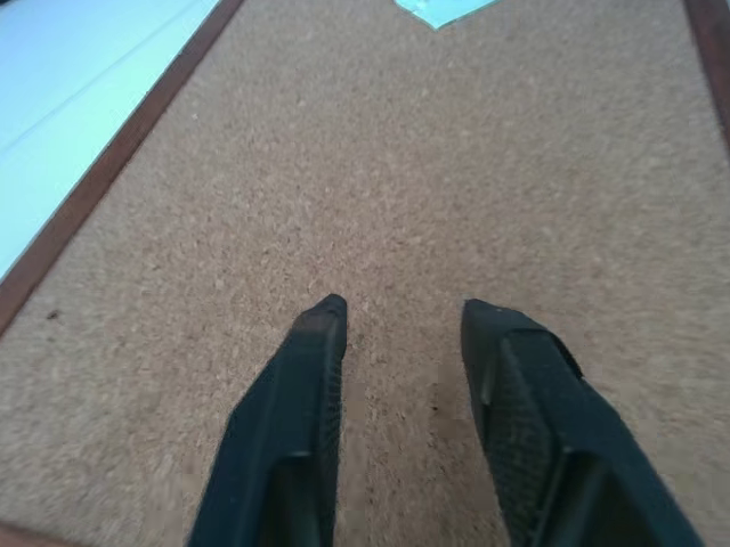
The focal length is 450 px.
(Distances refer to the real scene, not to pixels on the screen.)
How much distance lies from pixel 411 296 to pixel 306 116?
0.12 metres

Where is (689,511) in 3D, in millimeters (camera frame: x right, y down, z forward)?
(78, 57, 107)

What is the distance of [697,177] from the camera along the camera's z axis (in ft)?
0.54

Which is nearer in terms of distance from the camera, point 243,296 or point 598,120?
point 243,296

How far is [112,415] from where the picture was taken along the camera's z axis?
145 millimetres

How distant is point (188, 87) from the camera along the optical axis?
10.01 inches

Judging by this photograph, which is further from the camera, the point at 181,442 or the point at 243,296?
the point at 243,296

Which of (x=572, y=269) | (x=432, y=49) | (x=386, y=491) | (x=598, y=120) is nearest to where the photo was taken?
(x=386, y=491)

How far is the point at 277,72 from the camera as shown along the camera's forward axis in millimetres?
248

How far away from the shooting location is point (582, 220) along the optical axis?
0.523ft

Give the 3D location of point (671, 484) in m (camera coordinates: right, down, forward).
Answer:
(0.076, 0.053, 0.111)

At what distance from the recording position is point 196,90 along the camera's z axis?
0.25 meters

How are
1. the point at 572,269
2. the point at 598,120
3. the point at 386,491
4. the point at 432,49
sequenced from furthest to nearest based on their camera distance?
1. the point at 432,49
2. the point at 598,120
3. the point at 572,269
4. the point at 386,491

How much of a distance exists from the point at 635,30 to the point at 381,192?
6.24 inches

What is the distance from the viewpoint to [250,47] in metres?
0.27

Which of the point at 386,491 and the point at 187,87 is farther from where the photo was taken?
the point at 187,87

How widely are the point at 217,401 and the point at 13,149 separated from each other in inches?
9.84

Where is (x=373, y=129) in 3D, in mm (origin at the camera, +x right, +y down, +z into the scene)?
(3, -67, 206)

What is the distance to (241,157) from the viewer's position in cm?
21.0

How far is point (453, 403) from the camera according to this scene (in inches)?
5.10

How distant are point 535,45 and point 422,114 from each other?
2.96 inches

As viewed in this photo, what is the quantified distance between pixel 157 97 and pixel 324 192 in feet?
0.45

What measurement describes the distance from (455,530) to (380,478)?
0.02 m
